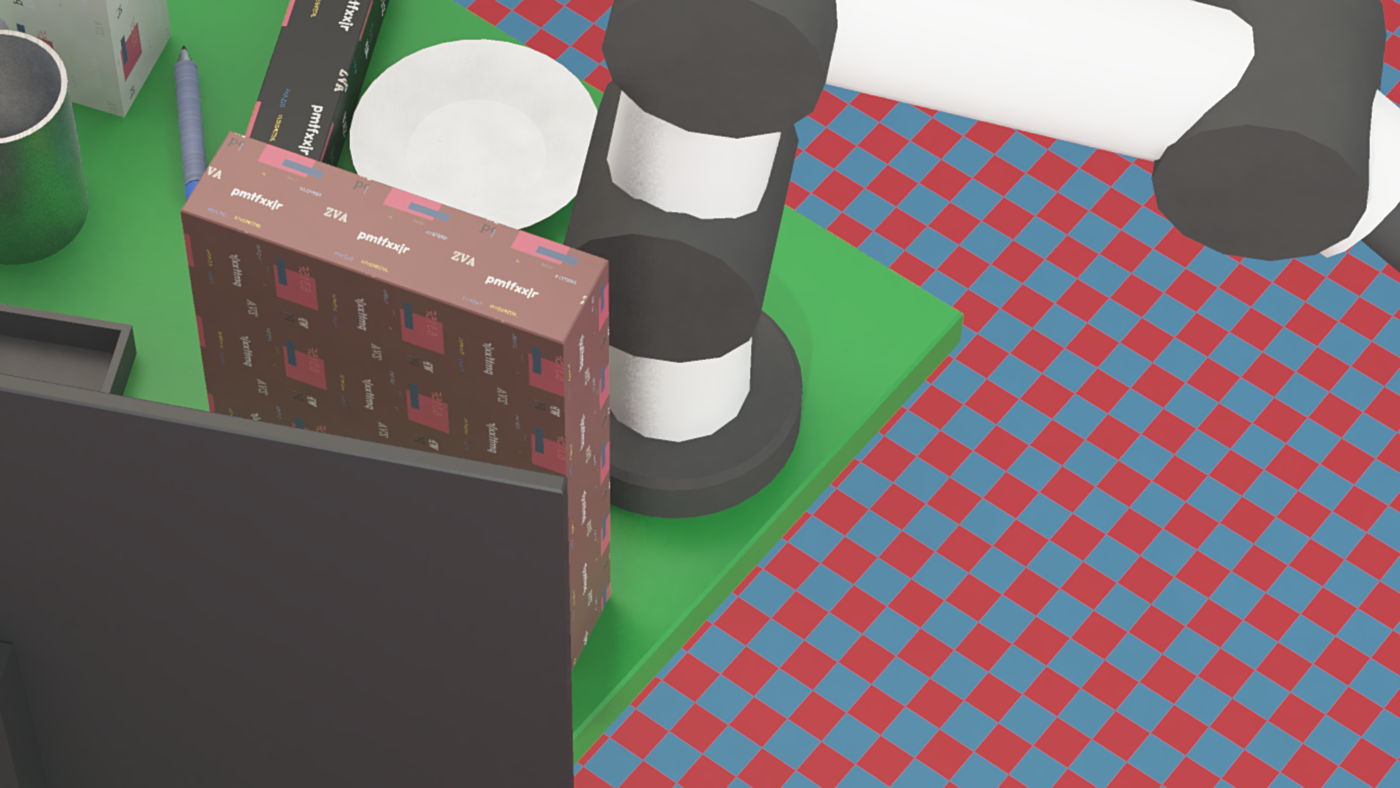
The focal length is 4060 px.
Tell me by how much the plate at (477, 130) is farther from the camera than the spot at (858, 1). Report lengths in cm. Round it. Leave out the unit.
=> 43
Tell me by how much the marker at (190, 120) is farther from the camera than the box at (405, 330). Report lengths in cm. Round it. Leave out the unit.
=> 39
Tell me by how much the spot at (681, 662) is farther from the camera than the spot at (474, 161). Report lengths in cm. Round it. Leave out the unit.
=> 84
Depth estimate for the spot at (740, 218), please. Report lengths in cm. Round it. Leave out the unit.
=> 200
